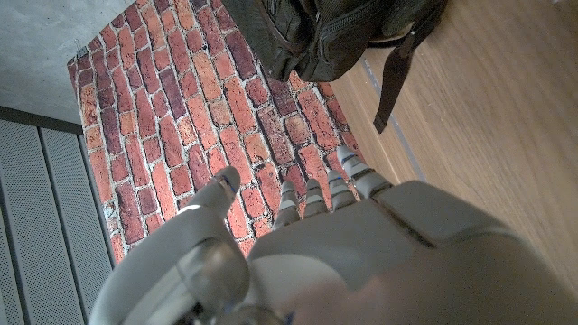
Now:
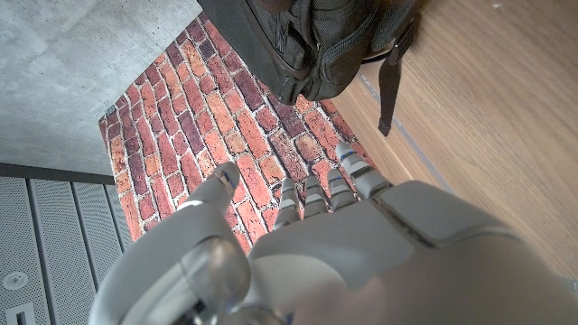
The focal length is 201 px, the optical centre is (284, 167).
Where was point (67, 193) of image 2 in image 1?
[34, 141]
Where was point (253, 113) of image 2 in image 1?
[243, 82]
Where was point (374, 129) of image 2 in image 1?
[369, 123]
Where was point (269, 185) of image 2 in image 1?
[252, 164]
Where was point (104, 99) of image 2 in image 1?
[75, 38]
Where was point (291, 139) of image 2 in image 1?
[280, 118]
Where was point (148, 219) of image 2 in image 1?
[120, 182]
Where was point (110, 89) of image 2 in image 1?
[82, 27]
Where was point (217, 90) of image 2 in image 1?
[205, 50]
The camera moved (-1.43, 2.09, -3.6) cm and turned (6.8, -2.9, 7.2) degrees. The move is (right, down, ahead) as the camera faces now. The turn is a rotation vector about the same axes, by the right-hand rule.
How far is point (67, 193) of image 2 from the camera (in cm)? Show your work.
Match in image 1: (34, 141)
Lens distortion: small
With the camera's turn undone = (34, 141) rotated by (-6.8, 2.9, -7.2) degrees = (58, 195)
Parallax in x = 58 - 67 = -9 px, too small to triangulate
Estimated depth ≈ 128.5 cm
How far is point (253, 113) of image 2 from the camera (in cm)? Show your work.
Match in image 1: (243, 82)
Lens distortion: small, but non-square pixels can throw off triangulation
Estimated depth ≈ 73.2 cm
